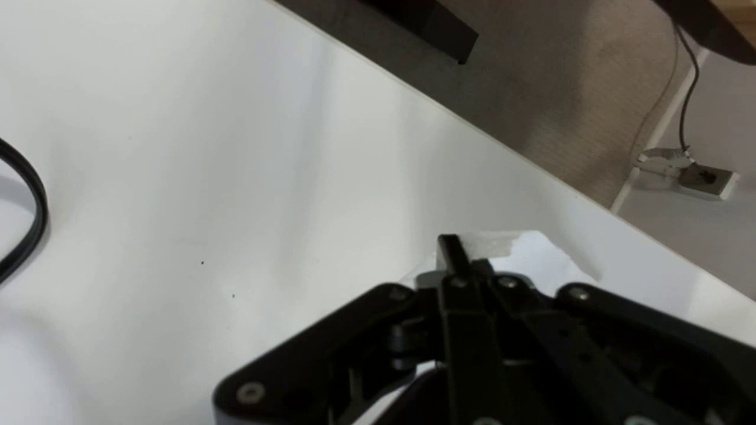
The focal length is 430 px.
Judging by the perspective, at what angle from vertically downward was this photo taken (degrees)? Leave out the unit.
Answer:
29
